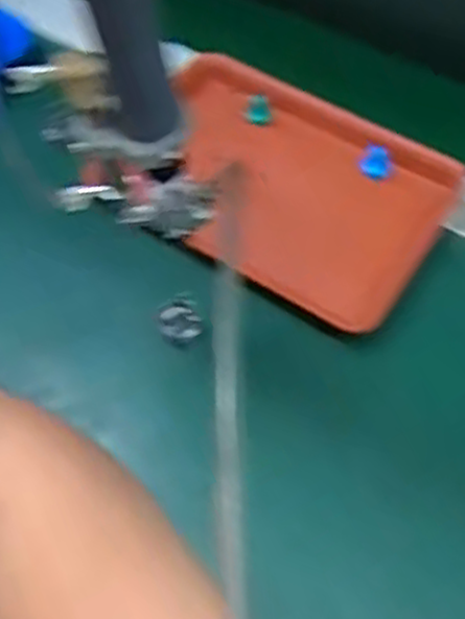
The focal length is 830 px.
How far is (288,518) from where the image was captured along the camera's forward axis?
1.643 feet

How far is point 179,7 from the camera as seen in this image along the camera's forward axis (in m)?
0.98

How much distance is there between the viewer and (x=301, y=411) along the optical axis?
51.9cm

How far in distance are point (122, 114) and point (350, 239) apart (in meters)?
0.25

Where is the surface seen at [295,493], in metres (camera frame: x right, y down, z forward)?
(0.037, 0.106, 0.506)

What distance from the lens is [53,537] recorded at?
1.071 ft

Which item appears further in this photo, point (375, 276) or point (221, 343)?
point (375, 276)

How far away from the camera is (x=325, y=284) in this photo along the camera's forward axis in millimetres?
590

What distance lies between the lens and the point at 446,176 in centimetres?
59.9

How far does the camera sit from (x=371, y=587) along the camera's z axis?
1.623 ft

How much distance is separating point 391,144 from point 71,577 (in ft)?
1.32

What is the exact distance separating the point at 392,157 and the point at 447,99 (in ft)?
1.31

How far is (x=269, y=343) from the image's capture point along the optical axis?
20.58 inches

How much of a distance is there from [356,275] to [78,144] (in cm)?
25.8

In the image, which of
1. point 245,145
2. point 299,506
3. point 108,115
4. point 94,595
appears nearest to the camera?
point 94,595

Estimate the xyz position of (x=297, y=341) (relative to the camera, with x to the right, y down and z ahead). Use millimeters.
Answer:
(41, 20, 534)

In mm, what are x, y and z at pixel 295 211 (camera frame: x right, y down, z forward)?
(46, -73, 612)

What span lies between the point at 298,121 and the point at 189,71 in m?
0.10

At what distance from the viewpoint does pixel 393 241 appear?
0.59 metres

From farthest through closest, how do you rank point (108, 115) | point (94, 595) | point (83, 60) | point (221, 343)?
point (108, 115) → point (83, 60) → point (94, 595) → point (221, 343)

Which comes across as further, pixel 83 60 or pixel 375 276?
pixel 375 276

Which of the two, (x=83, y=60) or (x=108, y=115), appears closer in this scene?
(x=83, y=60)

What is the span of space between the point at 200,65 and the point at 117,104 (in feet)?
0.96
